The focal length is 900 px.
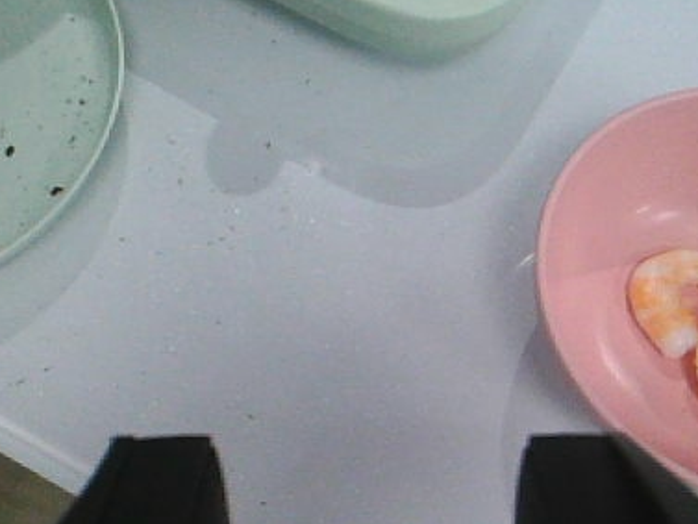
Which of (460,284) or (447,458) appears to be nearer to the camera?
(447,458)

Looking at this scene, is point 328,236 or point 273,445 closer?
point 273,445

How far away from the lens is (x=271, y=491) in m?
0.300

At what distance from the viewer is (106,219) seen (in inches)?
13.25

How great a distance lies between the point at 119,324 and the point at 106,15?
0.400ft

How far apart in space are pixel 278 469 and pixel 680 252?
162 millimetres

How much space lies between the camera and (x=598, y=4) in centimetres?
38.0

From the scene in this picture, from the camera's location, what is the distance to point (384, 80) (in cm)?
36.4

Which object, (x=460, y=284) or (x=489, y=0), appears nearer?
(x=489, y=0)

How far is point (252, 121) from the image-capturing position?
1.165ft

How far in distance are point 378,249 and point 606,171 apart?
0.285ft

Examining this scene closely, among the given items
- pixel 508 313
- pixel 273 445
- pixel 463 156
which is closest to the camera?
pixel 273 445

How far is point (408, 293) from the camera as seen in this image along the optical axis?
0.330 meters

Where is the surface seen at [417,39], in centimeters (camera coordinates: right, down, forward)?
(2.4, -7.9, 32.2)

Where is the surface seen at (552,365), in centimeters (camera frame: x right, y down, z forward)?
(7.3, 3.7, 32.2)

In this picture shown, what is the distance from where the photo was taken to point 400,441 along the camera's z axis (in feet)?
1.013

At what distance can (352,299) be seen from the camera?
12.94 inches

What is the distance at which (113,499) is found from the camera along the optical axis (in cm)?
9.4

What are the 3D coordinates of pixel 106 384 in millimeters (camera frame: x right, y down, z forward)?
(-83, 42, 313)

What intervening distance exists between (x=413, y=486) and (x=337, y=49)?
0.580ft

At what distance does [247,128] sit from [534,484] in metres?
0.271

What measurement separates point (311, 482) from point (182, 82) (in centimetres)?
16.5

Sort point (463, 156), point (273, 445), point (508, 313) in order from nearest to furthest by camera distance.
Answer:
point (273, 445)
point (508, 313)
point (463, 156)
